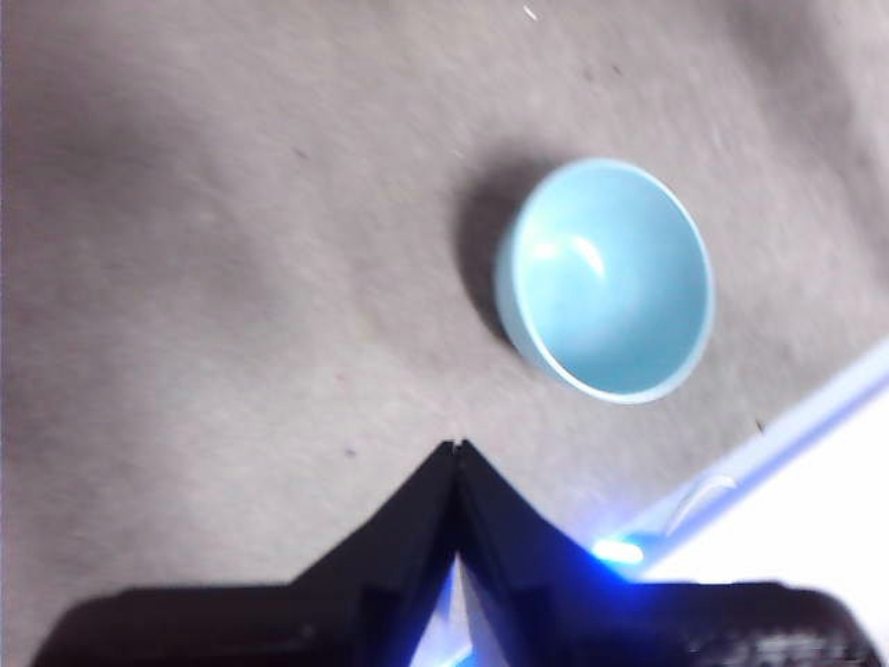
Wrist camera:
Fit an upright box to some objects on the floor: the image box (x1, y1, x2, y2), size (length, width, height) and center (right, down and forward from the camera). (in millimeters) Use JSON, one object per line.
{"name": "light blue bowl", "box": [495, 158, 714, 403], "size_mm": [119, 116, 56], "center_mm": [74, -25, 332]}

